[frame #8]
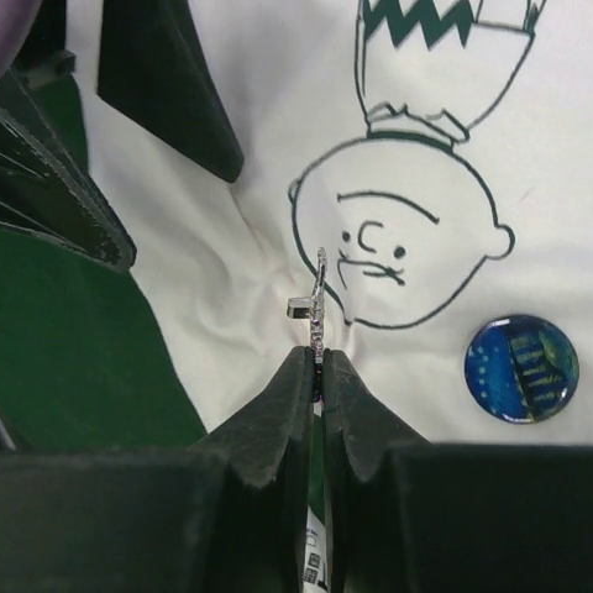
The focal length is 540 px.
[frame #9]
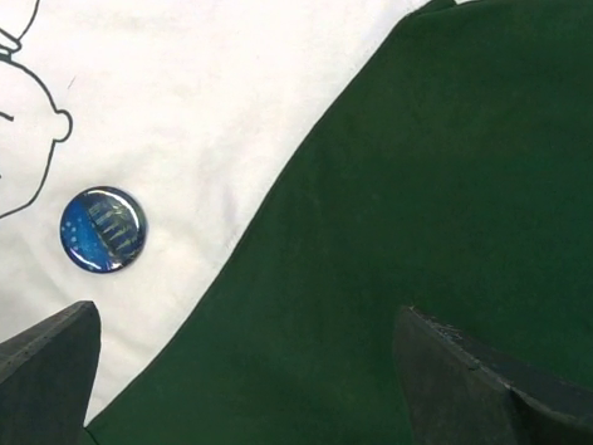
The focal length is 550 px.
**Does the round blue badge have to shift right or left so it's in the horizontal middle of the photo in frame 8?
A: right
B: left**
B

